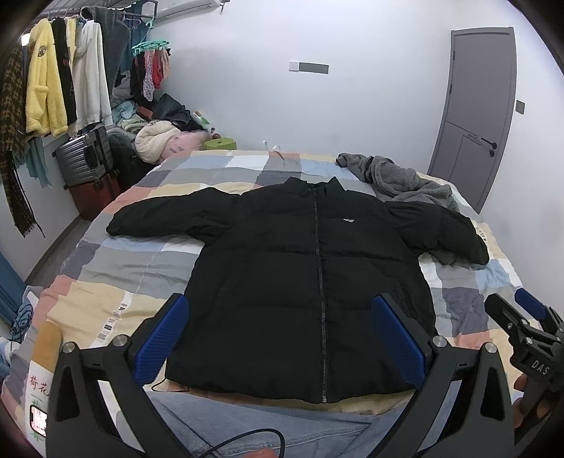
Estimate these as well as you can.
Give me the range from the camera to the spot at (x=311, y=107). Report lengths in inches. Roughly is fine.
66in.
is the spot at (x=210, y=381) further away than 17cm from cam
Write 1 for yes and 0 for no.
1
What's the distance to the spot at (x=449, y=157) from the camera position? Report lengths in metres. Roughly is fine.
1.46m.
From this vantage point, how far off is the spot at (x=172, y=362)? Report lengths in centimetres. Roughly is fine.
27cm.
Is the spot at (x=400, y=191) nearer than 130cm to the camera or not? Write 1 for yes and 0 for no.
1
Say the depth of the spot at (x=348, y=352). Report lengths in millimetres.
294mm.
